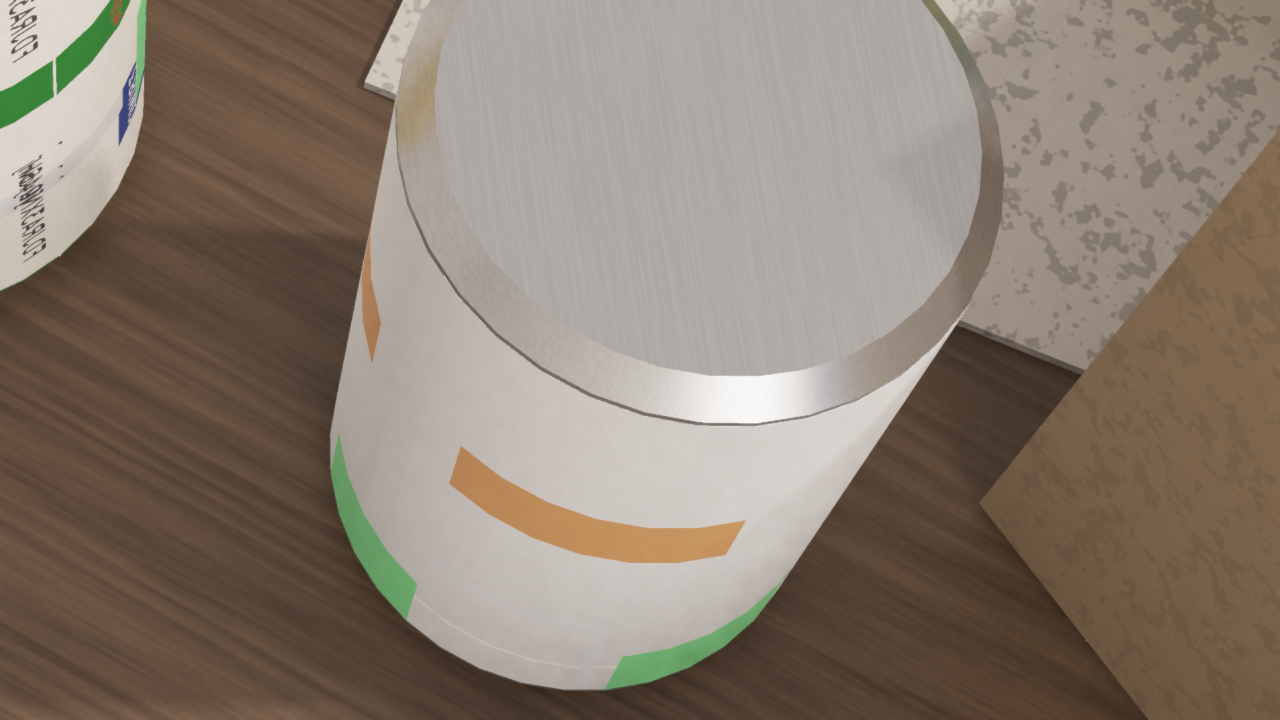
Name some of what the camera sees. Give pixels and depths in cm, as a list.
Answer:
- can (646, 311): 30.8 cm

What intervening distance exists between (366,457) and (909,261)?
0.306ft

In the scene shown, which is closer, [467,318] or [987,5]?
[467,318]

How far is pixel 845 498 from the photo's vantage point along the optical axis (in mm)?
425

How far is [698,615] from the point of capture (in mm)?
376

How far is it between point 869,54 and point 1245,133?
157mm

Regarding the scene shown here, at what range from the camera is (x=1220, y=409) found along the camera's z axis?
0.357 meters

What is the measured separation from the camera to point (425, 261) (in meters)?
0.314

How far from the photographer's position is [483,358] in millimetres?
315

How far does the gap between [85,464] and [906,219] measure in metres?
0.146

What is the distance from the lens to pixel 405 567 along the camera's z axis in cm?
38.4

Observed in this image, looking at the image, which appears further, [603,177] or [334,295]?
[334,295]

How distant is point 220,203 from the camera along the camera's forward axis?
16.78 inches

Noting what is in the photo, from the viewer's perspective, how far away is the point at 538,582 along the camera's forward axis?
14.22 inches

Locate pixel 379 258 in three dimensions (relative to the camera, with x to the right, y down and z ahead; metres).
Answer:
(-0.032, -0.013, 0.337)

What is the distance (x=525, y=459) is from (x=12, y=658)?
103 millimetres

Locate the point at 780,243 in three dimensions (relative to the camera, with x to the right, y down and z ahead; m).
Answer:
(0.016, -0.014, 0.315)

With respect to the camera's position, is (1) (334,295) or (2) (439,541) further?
(1) (334,295)
